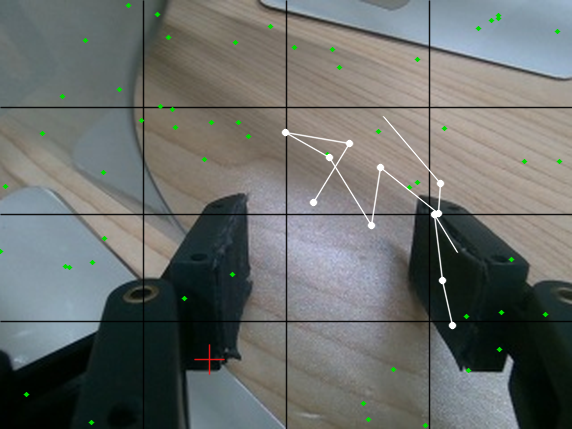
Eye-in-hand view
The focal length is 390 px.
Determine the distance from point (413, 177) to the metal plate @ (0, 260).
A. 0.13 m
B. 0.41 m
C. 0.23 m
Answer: A
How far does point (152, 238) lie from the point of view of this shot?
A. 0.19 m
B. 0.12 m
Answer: B
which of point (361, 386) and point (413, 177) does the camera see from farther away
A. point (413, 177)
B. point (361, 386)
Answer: A
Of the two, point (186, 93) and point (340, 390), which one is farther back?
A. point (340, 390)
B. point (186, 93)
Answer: B
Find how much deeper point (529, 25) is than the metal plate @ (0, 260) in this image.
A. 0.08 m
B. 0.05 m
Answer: B
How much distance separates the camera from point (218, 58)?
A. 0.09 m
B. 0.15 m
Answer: B
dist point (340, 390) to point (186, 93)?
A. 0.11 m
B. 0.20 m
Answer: A
